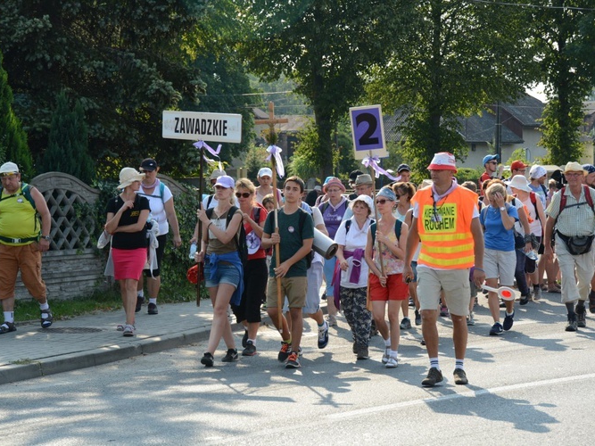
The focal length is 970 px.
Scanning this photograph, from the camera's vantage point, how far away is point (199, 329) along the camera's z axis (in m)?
11.8

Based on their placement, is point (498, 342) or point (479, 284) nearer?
point (479, 284)

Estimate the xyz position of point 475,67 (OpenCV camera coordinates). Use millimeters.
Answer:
(8210, -7163, 44331)

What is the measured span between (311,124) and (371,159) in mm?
32436

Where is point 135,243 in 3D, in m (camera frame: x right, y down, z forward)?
(-1.90, 0.24, 11.34)

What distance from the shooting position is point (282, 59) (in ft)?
135

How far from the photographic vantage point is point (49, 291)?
13.8 metres

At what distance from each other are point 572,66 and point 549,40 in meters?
4.12

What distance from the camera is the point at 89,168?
607 inches

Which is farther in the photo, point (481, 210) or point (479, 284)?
point (481, 210)

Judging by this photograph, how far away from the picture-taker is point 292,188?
965 centimetres

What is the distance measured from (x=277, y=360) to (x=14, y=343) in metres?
2.98

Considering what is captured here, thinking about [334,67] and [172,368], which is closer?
[172,368]

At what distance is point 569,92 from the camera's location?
45768 millimetres

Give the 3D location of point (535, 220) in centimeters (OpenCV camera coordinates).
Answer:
(375, -4, 1514)

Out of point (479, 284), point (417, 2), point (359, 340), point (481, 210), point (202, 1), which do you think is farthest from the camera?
point (417, 2)

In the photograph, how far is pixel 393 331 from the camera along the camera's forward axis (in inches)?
376

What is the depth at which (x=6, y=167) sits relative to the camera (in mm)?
11430

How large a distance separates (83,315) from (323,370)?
4876mm

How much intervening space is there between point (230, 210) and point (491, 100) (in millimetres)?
37042

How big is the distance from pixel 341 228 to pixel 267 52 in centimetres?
3159

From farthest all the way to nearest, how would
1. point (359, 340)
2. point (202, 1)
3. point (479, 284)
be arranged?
point (202, 1) > point (359, 340) > point (479, 284)

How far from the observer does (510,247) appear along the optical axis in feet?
39.8
